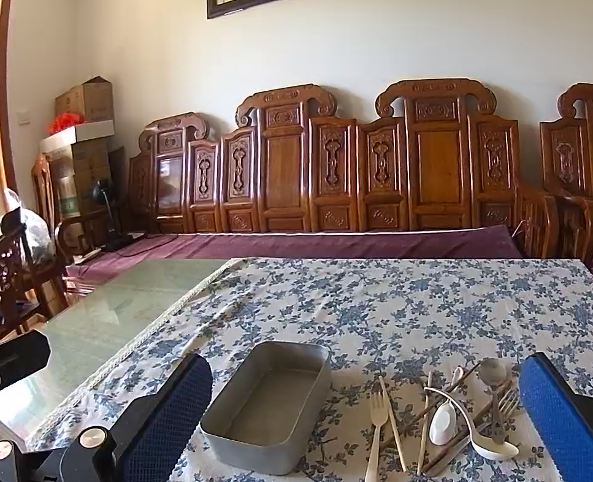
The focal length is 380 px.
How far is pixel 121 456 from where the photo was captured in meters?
0.07

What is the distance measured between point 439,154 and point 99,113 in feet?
6.60

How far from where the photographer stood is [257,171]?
1811 millimetres

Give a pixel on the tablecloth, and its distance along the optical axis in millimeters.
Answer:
(430,306), 707 millimeters

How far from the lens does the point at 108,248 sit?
186.3 cm

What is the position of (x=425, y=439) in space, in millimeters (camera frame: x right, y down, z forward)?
(149, 242, 394)

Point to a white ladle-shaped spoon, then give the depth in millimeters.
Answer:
(492, 447), 345 millimeters

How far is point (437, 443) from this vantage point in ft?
1.25

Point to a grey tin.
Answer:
(268, 407)

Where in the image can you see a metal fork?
(504, 407)

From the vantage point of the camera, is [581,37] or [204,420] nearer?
[204,420]

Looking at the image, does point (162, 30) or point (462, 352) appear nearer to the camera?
point (462, 352)

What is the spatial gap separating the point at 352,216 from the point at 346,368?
1.13 meters

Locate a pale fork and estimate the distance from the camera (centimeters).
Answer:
[378,421], 44.1 centimeters

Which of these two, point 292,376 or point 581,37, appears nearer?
point 292,376

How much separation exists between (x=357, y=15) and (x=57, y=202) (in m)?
1.85

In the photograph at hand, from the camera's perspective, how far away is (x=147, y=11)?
6.236ft

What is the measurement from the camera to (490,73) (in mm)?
1353

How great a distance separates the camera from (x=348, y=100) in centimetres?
163.6

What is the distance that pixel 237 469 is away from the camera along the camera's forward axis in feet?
1.31

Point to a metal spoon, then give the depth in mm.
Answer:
(492, 371), 466 mm

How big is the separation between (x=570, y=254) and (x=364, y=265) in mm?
682

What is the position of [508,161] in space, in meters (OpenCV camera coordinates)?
(0.860, -0.339, 1.358)
